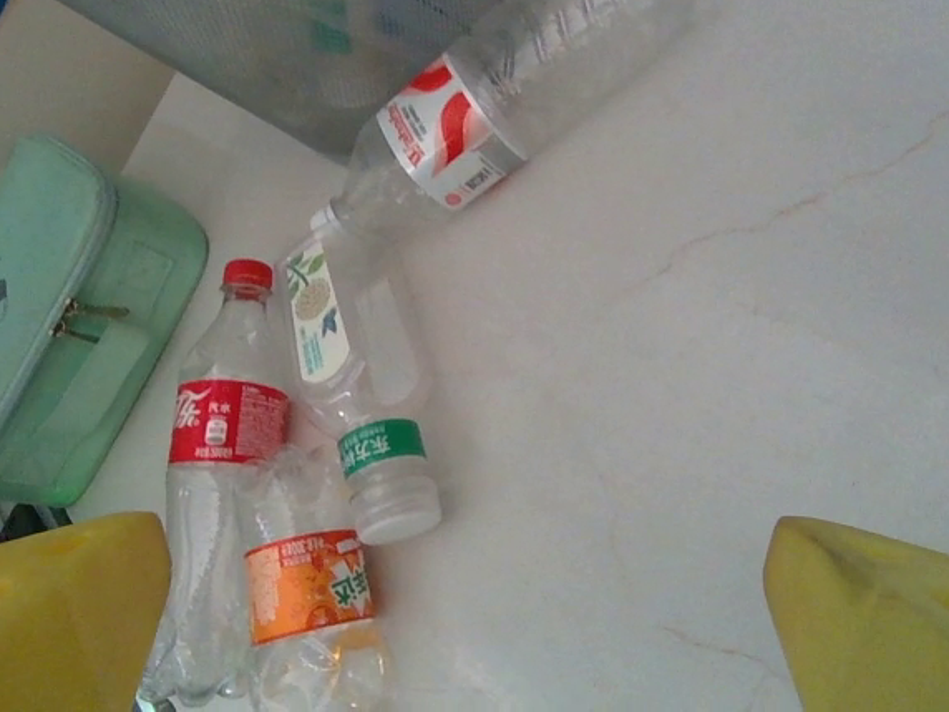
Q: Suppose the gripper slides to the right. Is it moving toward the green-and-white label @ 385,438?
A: No.
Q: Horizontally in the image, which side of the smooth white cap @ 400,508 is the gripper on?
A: right
